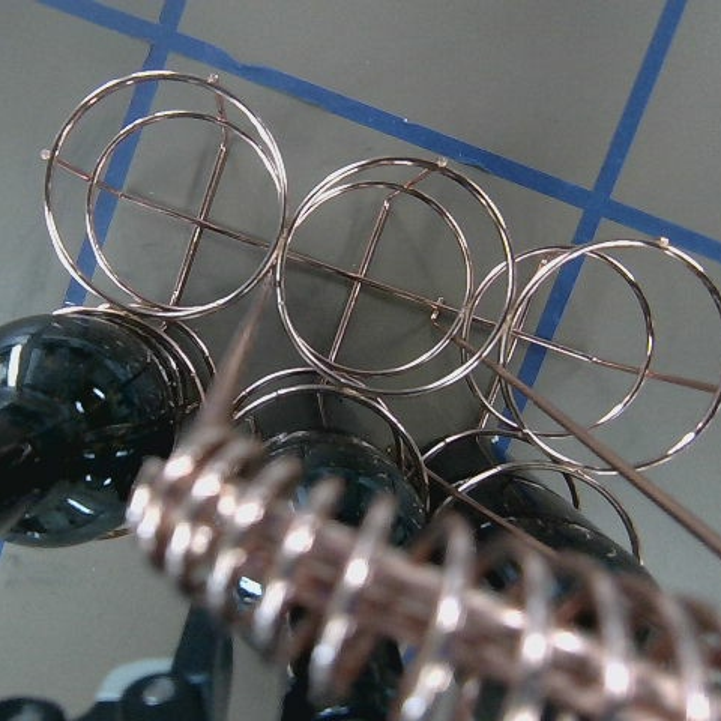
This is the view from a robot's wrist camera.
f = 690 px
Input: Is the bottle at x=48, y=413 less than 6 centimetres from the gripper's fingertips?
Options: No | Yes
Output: No
